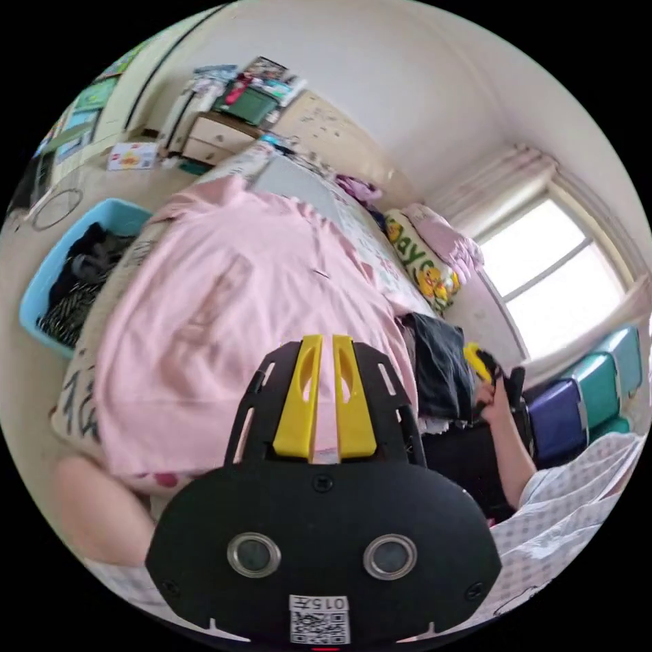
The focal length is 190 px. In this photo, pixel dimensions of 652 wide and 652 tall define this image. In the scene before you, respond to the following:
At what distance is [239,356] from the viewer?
24.7 cm

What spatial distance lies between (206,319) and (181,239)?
0.190 meters

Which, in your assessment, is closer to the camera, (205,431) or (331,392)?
(205,431)

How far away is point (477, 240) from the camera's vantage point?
172.5 cm

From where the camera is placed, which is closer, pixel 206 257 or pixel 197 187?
pixel 206 257

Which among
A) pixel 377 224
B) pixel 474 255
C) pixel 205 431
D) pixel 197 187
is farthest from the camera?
pixel 377 224

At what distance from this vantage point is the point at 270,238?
0.448m

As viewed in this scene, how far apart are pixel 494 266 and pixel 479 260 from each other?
69.7 cm

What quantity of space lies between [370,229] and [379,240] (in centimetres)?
12.3

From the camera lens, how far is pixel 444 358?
627 millimetres

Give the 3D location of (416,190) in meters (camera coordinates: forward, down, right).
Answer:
(2.027, -1.827, 1.208)

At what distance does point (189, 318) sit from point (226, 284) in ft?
0.288

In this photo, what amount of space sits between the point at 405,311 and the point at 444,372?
0.279 meters

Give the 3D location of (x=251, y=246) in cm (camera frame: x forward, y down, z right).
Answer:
(38.1, -17.3, -16.3)

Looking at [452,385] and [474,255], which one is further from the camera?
[474,255]

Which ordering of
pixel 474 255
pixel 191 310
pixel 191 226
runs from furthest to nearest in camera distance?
pixel 474 255 → pixel 191 226 → pixel 191 310

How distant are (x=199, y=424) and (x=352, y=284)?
1.785 feet

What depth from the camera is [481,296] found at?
1.523 m

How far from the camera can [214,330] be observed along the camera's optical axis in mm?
234

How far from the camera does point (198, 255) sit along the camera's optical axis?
0.924 ft

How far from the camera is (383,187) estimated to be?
1968mm

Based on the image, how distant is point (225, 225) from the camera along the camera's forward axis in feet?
1.209

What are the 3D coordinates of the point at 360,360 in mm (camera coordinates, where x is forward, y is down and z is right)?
(99, 18, 18)
